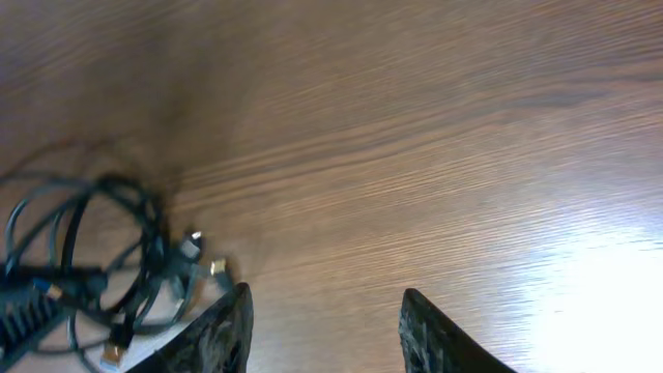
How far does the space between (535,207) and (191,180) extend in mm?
288

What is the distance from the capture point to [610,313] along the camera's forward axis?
0.242 m

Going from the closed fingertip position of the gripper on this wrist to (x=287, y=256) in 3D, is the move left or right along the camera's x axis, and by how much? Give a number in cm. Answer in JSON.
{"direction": "left", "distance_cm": 3.6}

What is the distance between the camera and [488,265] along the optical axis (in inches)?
10.17

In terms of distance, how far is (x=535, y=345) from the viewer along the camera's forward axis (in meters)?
0.255

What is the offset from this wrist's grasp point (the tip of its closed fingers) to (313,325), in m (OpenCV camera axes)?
(-0.013, 0.089, 0.200)

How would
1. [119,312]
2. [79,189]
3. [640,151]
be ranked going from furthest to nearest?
[79,189] → [119,312] → [640,151]

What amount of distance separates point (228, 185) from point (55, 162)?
0.649 feet

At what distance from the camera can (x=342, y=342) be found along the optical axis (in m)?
0.290

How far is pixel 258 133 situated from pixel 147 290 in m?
0.185

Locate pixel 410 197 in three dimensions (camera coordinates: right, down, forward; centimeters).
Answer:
(6.5, 1.0, 26.8)

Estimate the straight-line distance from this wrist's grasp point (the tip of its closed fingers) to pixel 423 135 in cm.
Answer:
19.7

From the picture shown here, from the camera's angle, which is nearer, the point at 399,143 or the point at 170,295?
the point at 399,143

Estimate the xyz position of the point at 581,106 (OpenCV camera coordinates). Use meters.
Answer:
(0.180, -0.056, 0.236)

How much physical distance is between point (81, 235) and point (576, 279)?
17.66 inches

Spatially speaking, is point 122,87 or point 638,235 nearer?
point 638,235

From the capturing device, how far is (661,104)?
0.226m

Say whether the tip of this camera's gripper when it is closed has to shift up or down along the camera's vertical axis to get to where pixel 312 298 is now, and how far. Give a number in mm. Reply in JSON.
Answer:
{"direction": "down", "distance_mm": 64}

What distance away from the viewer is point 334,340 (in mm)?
292

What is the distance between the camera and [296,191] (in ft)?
0.945

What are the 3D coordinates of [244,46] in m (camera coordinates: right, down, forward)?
(-0.072, -0.120, 0.289)

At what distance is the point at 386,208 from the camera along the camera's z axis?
27.2cm

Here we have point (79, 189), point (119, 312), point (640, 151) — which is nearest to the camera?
point (640, 151)

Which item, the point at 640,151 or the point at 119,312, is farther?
the point at 119,312

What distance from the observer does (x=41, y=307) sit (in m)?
0.220

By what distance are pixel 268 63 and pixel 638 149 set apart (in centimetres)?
28.2

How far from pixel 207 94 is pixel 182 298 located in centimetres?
19.4
